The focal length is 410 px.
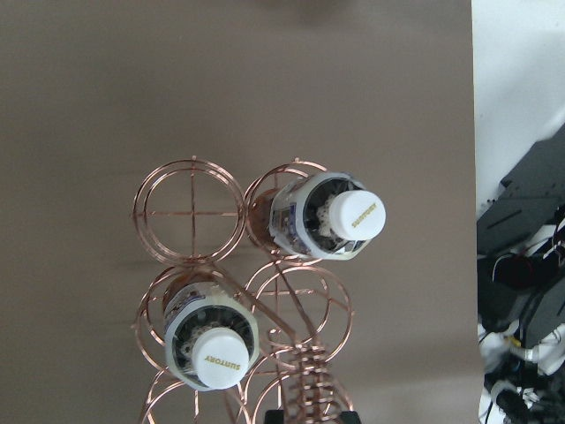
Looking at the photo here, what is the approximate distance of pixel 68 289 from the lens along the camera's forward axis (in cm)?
47.6

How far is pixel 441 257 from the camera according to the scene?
571 millimetres

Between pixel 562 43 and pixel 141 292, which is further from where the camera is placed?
pixel 562 43

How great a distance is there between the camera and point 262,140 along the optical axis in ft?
1.705

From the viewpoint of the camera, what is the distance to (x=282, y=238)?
35.7cm

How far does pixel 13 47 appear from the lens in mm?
461

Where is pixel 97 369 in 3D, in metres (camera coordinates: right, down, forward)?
(-0.218, 0.183, 0.483)

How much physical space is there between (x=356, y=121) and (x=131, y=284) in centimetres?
35.1

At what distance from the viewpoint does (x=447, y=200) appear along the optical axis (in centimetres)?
57.2

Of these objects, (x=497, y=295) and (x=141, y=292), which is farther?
(x=497, y=295)

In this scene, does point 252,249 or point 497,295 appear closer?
point 252,249

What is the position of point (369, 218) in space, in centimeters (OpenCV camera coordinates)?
(6.0, 0.3, 28.7)

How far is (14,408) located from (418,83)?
0.642 meters

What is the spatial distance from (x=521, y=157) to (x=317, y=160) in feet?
1.525

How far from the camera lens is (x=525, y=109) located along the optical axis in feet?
2.484

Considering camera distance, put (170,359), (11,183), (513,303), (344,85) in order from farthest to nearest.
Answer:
(513,303) → (344,85) → (11,183) → (170,359)

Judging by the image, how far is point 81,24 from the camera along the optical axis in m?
0.475

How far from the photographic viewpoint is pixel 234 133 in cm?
51.3

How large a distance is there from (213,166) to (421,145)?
0.932 ft

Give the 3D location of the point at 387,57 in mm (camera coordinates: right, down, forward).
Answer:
(140, -210, 552)

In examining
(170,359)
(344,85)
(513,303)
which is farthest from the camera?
(513,303)

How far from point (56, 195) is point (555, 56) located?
85.1cm

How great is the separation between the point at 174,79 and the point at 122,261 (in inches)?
8.91
